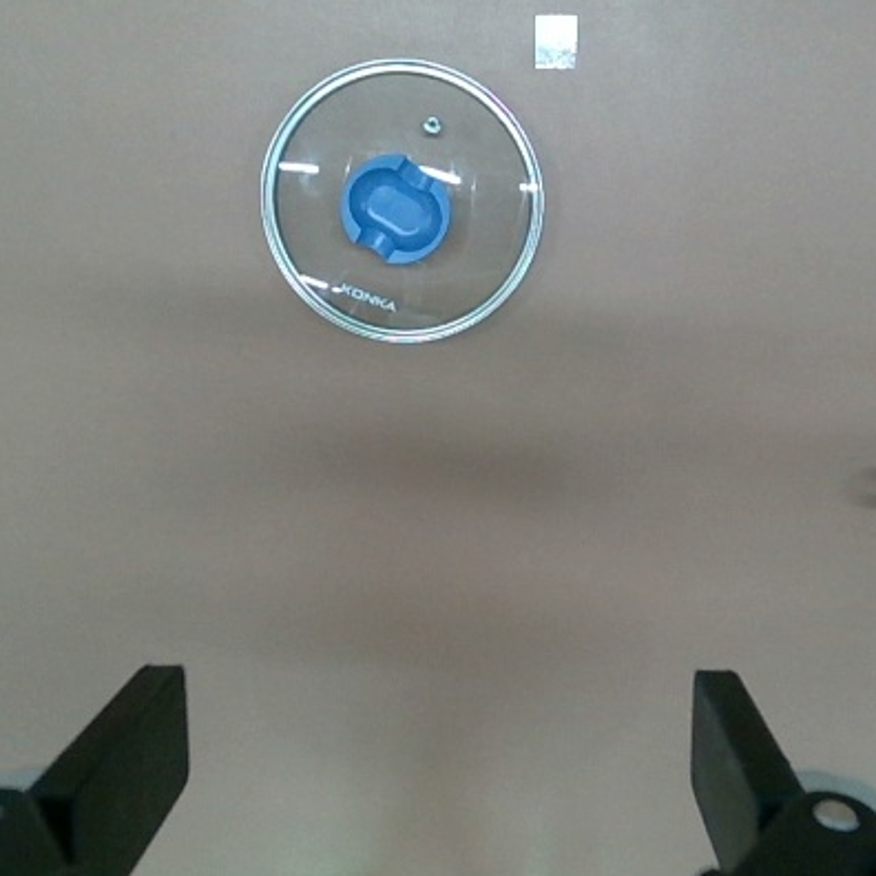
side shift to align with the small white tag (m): right: 0.05
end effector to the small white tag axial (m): 0.37
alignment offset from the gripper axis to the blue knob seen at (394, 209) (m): left: 0.05, up: 0.12
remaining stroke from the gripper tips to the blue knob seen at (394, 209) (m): 0.33
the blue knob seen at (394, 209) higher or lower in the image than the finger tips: higher
